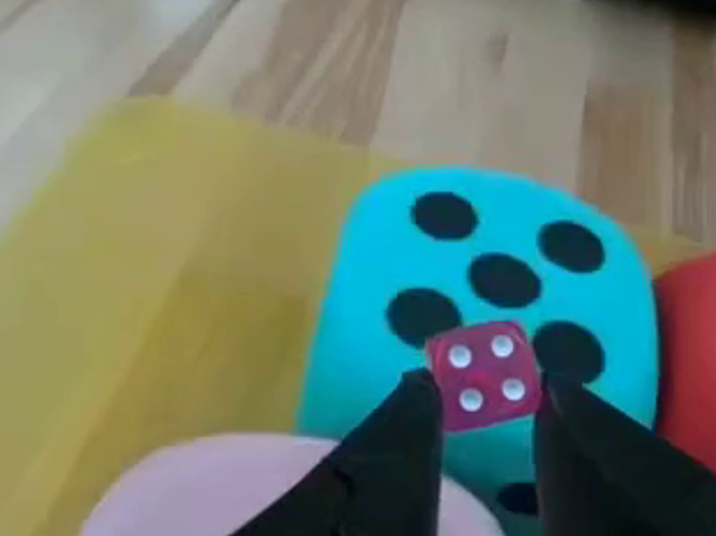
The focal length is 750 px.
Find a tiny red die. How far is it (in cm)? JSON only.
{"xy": [483, 373], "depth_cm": 10.3}
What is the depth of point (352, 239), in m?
0.179
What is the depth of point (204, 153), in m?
0.300
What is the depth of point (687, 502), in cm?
6.7
